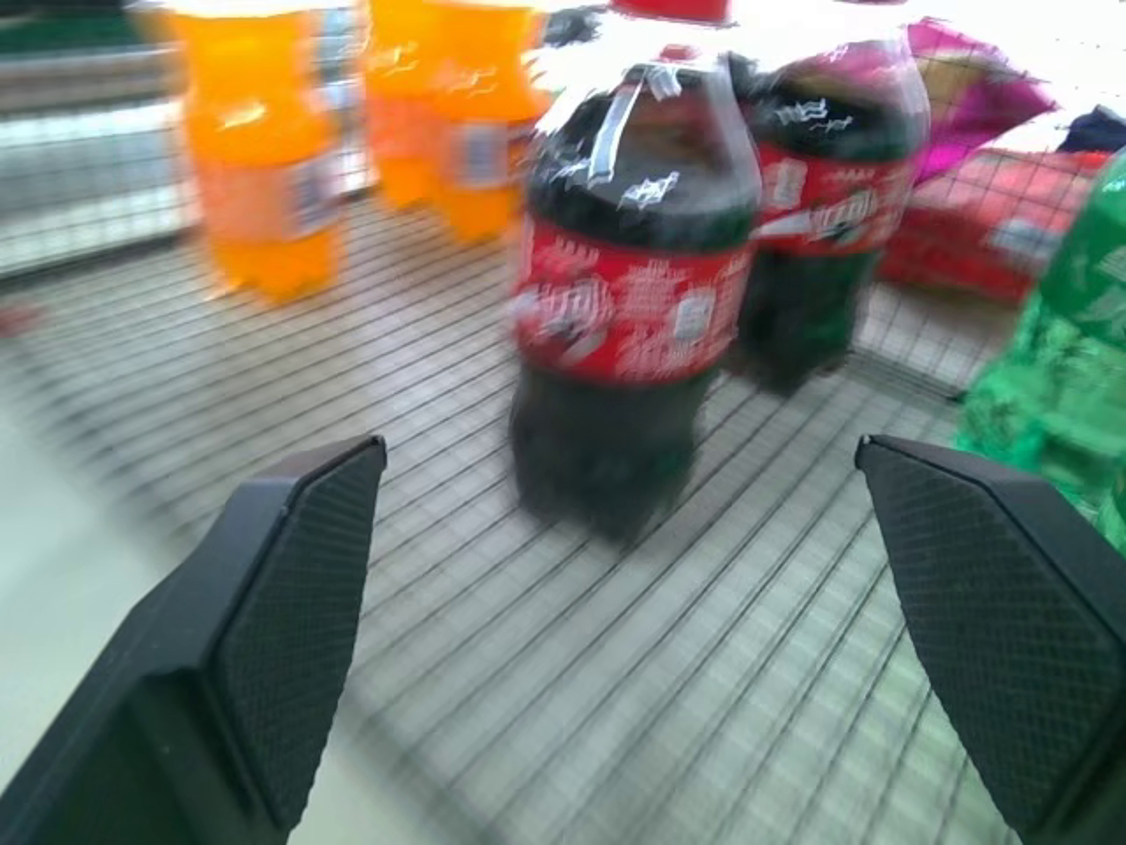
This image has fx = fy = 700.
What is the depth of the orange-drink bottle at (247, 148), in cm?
26.8
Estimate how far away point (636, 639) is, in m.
0.189
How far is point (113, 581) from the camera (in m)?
0.188
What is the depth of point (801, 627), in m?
0.197
